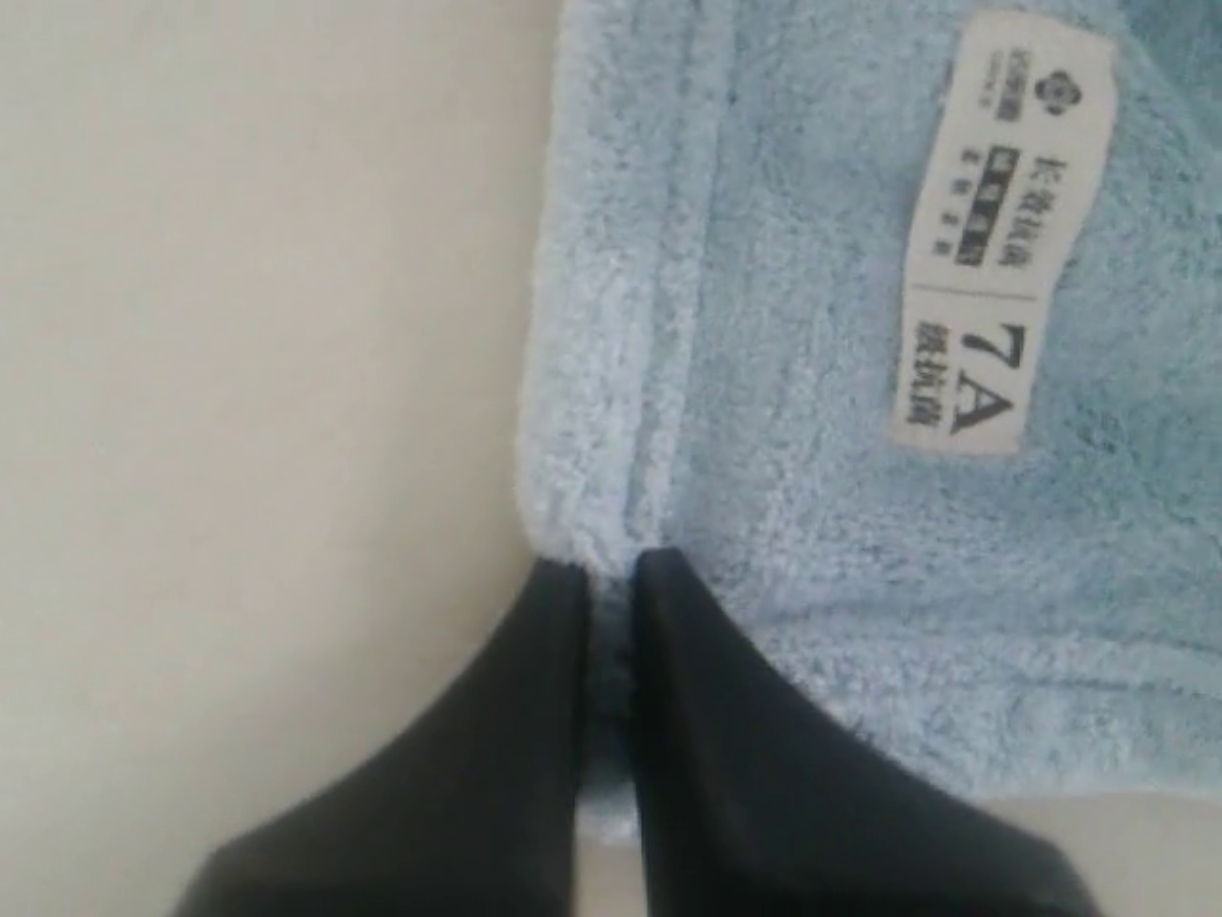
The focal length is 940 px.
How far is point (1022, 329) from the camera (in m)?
0.129
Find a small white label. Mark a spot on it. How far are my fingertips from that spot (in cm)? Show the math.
Where the fingertips would meet: at (621, 666), depth: about 12.0 cm
Small white label: at (997, 230), depth: about 12.7 cm
Ahead = object depth - fingertip depth = 12.7 - 12.0 = 0.7 cm
Right of the fingertips: about 5.0 cm
Down from the fingertips: about -5.7 cm
Distance = sqrt(ahead^2 + right^2 + down^2) = sqrt(0.7^2 + 5.0^2 + (-5.7)^2) = 7.6 cm
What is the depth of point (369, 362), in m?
0.117
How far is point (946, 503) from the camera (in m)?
0.128
